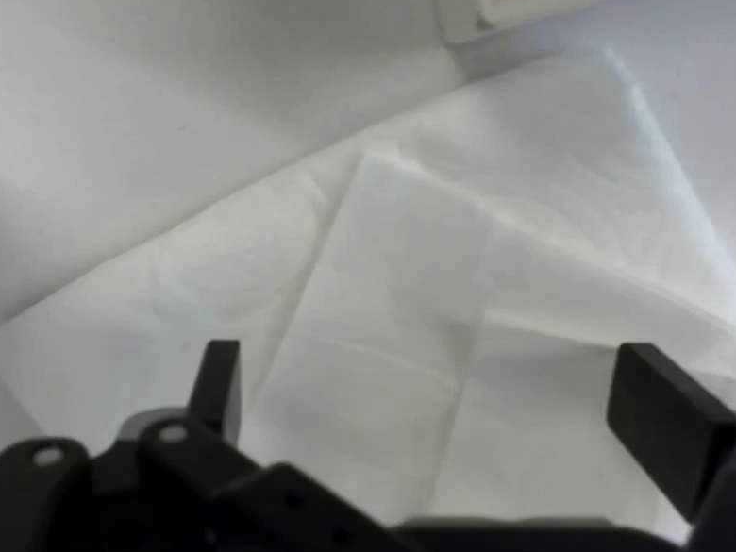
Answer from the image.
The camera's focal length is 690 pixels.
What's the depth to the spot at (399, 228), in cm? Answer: About 18.5 cm.
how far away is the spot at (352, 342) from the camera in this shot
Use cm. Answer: Close to 19.2 cm.
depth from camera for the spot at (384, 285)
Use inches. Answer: The depth is 7.4 in.
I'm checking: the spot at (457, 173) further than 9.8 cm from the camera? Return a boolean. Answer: true
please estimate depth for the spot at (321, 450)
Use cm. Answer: Around 20.1 cm.
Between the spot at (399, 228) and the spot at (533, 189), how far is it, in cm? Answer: approx 3.5 cm
